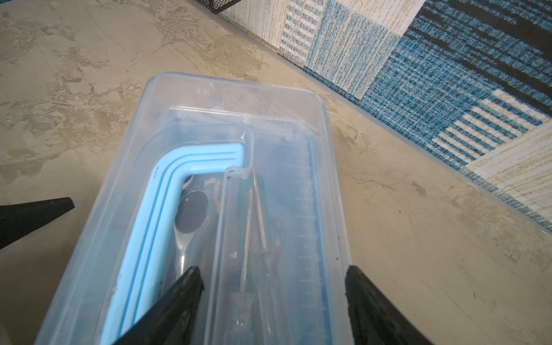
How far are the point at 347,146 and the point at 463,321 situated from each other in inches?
9.24

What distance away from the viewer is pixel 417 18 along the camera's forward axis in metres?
0.267

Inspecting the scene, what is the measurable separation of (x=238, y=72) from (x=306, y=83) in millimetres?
125

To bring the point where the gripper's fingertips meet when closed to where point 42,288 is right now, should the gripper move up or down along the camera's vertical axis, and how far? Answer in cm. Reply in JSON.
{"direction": "down", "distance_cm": 5.0}

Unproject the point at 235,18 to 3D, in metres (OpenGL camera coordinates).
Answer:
(-0.085, 0.316, -0.432)

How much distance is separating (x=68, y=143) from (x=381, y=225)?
41.0 centimetres

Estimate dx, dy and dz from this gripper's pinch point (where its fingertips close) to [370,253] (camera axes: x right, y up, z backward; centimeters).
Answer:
(11.9, -4.5, -14.2)

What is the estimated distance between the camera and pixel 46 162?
0.227 metres

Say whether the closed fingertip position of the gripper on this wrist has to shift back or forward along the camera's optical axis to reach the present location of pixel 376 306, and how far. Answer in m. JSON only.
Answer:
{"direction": "back", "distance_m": 0.025}

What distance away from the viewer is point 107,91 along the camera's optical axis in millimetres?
285

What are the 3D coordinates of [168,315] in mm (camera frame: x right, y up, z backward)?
(-36, -47, -68)

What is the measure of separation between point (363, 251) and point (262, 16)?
436mm

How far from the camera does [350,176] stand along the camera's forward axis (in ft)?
0.929

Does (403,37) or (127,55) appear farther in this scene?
(127,55)

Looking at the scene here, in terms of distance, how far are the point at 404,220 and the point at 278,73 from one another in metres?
0.304

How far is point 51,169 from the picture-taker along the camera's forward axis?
224mm

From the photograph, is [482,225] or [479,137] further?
[479,137]

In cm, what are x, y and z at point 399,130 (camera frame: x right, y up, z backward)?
(24.1, 7.1, -36.9)

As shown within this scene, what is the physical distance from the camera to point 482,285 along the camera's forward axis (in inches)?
9.47

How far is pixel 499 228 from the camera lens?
0.928 feet

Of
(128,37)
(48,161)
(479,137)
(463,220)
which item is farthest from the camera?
(128,37)

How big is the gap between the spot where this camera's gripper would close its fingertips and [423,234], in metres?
0.262

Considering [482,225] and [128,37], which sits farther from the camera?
[128,37]

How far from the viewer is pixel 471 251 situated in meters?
0.260

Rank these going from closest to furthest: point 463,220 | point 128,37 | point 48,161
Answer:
point 48,161 < point 463,220 < point 128,37

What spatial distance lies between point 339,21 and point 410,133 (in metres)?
0.226

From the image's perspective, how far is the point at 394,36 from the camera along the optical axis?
29.2cm
